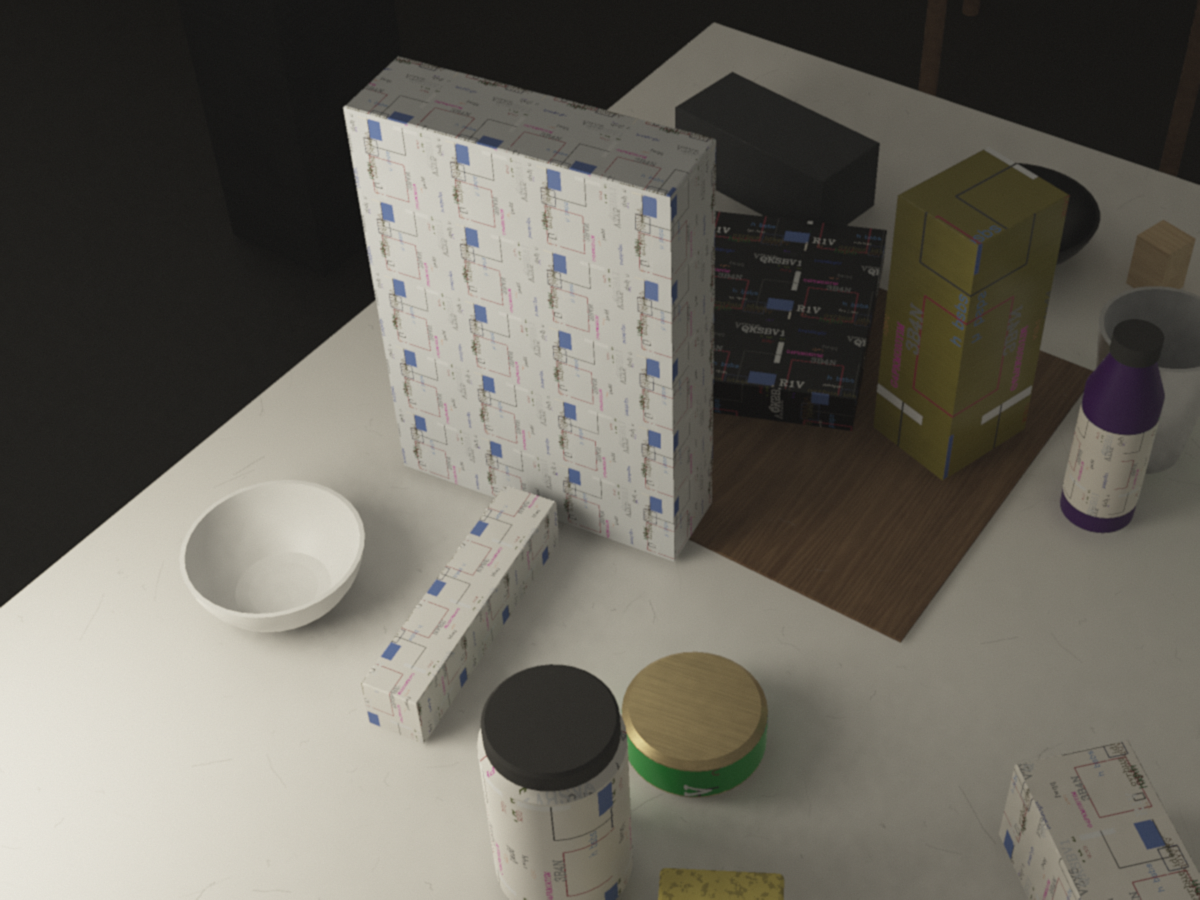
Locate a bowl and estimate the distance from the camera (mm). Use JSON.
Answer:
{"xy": [273, 554], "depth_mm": 1124}

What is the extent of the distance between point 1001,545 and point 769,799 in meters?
0.252

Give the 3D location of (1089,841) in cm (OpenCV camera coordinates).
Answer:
(25.2, 20.1, 87.6)

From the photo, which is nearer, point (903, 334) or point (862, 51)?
point (903, 334)

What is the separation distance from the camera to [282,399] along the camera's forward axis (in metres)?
1.238

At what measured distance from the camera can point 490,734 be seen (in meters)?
0.852

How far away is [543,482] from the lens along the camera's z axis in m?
1.118

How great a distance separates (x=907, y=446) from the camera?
3.826 ft

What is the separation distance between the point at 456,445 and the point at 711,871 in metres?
0.355

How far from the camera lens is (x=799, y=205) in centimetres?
133.1

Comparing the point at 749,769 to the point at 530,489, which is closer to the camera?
the point at 749,769

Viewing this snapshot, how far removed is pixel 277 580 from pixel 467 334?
0.209 metres

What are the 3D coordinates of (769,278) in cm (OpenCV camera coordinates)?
(12.5, -12.7, 126.0)

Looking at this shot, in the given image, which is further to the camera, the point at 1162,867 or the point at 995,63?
the point at 995,63

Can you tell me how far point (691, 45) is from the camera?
155.5 cm

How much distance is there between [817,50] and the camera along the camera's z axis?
289.6 cm

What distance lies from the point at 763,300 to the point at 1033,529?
0.261 metres

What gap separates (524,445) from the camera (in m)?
1.102
